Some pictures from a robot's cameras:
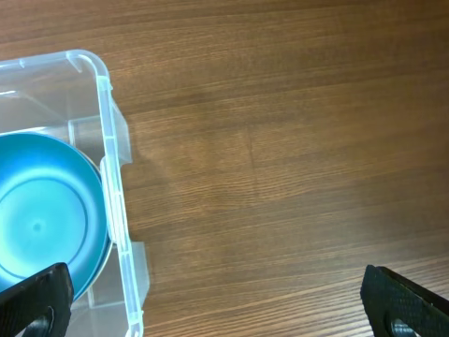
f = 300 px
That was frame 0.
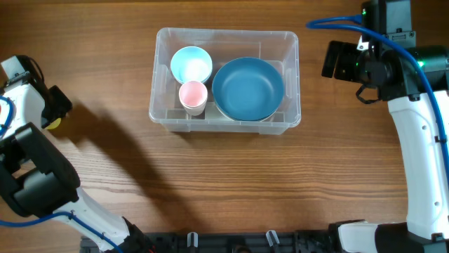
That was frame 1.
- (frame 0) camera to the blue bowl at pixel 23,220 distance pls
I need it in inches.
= 14.1
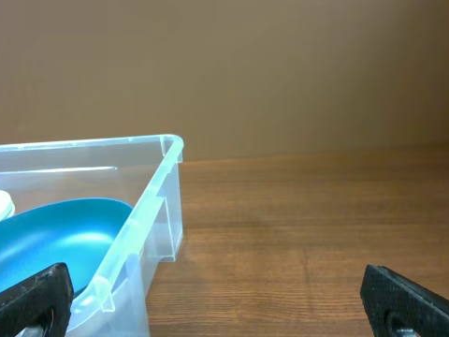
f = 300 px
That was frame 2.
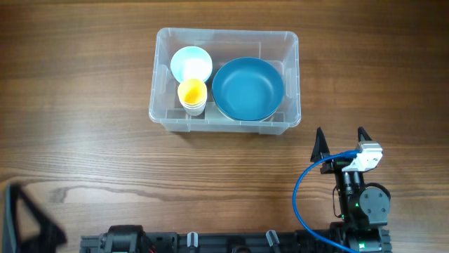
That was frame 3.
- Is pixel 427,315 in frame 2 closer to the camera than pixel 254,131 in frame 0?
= Yes
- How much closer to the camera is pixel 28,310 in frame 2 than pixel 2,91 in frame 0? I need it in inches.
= 9.1
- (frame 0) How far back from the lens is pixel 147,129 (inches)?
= 16.1
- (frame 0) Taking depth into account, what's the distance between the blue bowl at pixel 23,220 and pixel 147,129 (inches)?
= 7.2
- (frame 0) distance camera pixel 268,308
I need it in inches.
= 14.9
